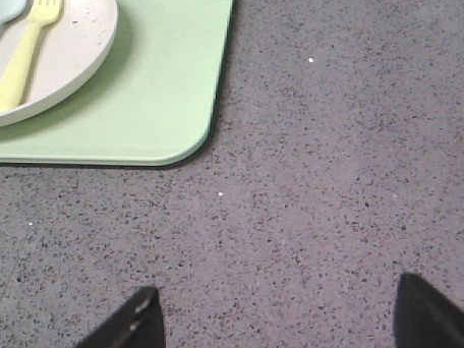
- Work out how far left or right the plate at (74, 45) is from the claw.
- Just about 17 cm to the left.
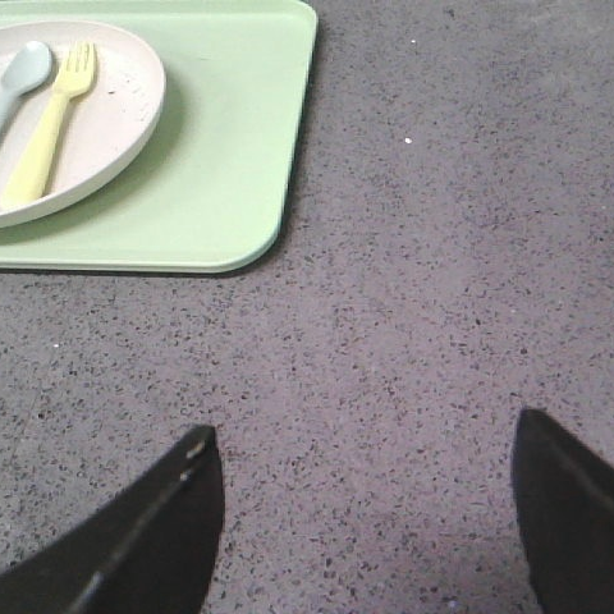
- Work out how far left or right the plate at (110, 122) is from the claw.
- Just about 17 cm to the left.
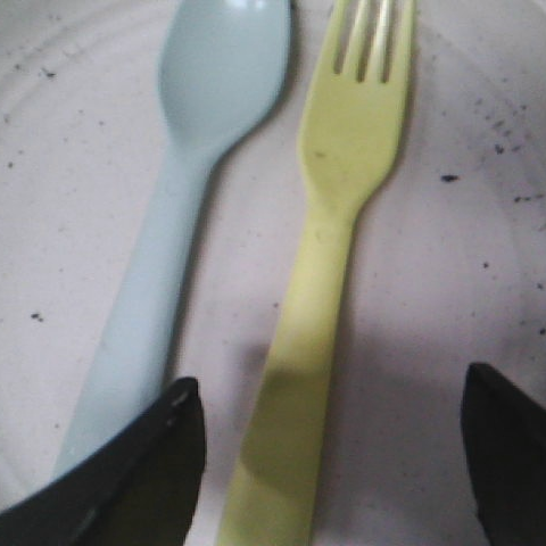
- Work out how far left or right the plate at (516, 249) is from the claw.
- Just about 4 cm to the right.
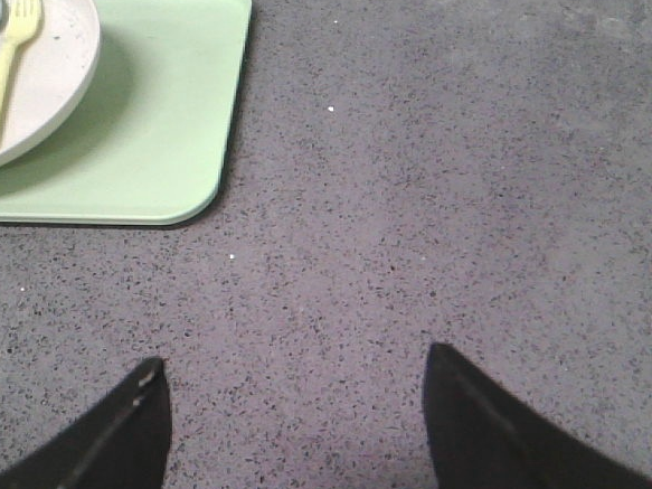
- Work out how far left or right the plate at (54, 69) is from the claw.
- Just about 19 cm to the left.
